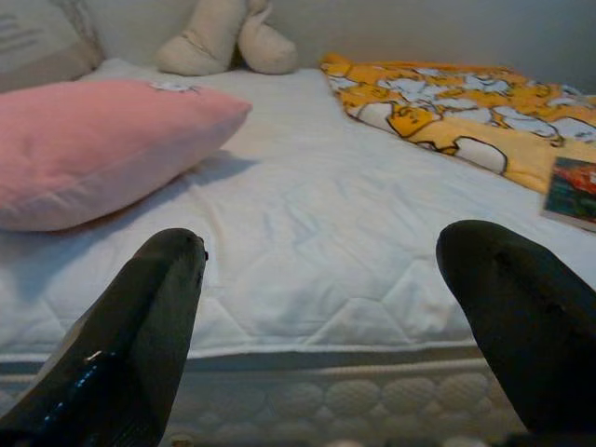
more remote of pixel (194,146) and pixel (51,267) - Pixel (194,146)
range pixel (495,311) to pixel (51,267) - 45 cm
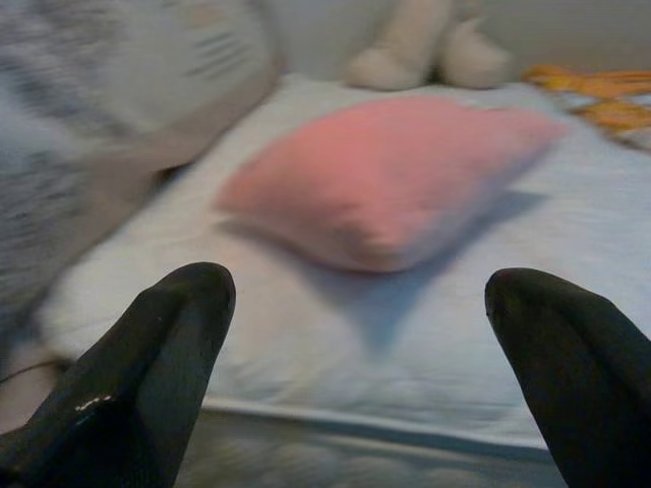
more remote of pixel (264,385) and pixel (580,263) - Pixel (580,263)
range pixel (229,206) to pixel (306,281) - 12 cm
